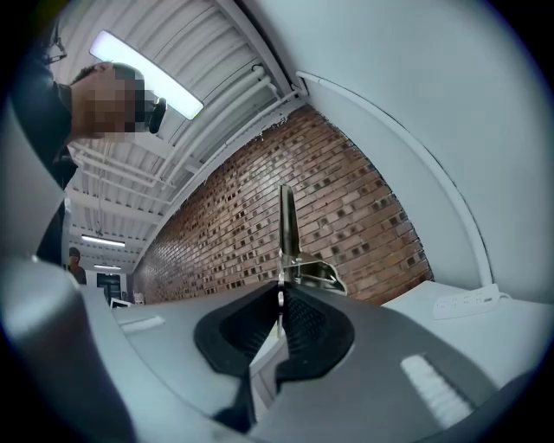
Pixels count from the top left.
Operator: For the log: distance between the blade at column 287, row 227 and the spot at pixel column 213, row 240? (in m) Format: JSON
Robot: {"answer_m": 1.286}
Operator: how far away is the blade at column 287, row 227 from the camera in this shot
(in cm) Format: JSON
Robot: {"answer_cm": 12.6}
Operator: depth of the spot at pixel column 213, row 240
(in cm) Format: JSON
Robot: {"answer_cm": 120.1}
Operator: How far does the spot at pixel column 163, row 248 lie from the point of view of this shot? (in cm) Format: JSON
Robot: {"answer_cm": 184.7}
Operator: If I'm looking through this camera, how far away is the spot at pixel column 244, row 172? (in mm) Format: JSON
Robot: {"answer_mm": 1211}
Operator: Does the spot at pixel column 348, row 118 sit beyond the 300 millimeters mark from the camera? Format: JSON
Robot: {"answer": true}
